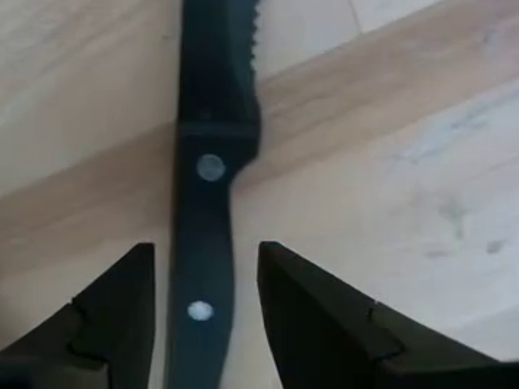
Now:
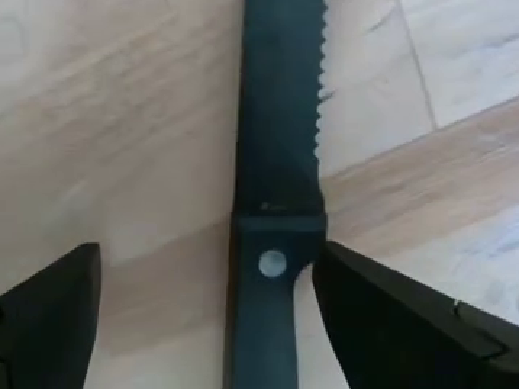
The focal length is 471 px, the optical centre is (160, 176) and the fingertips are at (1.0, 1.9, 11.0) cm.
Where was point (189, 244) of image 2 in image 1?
[131, 150]
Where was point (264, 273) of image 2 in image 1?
[203, 177]
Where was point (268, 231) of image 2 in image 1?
[206, 136]
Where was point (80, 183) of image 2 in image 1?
[24, 92]
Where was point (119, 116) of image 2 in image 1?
[58, 24]
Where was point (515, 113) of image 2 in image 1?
[435, 19]
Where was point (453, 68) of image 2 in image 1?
out of view
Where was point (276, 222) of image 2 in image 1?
[213, 128]
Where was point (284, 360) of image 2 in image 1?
[223, 260]
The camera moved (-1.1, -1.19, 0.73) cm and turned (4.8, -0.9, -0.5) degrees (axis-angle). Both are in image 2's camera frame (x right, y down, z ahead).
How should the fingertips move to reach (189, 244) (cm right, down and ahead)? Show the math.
Same point in image 1: (131, 150)
Lens distortion: small
With the camera's turn undone = (131, 150) rotated by (-4.8, 0.9, 0.5) degrees = (139, 189)
Shift in y = 189 - 244 = -55 px
Pixels from centre = 189 - 176 = 13 px
Depth = (focal length * move down - pixels from centre * move ahead) / shift = (471 * (-1.19) - 13 * 0.73) / (-55) = (-560.49 - 9.49) / (-55) = -569.98 / (-55) = 10.4 cm
Right of the camera = (x - centre x) * depth / focal length = (189 - 160) * 10.4 / 471 = 0.6 cm
Down from the camera = (y - centre y) * depth / focal length = (244 - 176) * 10.4 / 471 = 1.5 cm
Offset = (right, down, depth) - fingertips = (0.6, 1.5, 10.4) - (1.0, 1.9, 11.0) = (-0.4, -0.4, -0.6) cm
Is that point where the fingertips would close? yes
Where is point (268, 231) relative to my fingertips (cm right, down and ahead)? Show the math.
Same point in image 1: (206, 136)
Lens distortion: small
With the camera's turn undone = (206, 136) rotated by (-4.8, 0.9, 0.5) degrees = (213, 176)
Shift in x = 213 - 268 = -55 px
Pixels from centre = 213 - 160 = 53 px
Depth = (focal length * move right - pixels from centre * move ahead) / shift = (471 * (-1.1) - 53 * 0.73) / (-55) = (-518.1 - 38.69) / (-55) = -556.79 / (-55) = 10.1 cm
Right of the camera = (x - centre x) * depth / focal length = (268 - 160) * 10.1 / 471 = 2.3 cm
Down from the camera = (y - centre y) * depth / focal length = (231 - 176) * 10.1 / 471 = 1.2 cm
Offset = (right, down, depth) - fingertips = (2.3, 1.2, 10.1) - (1.0, 1.9, 11.0) = (1.3, -0.7, -0.9) cm
Is that point where the fingertips would close? yes
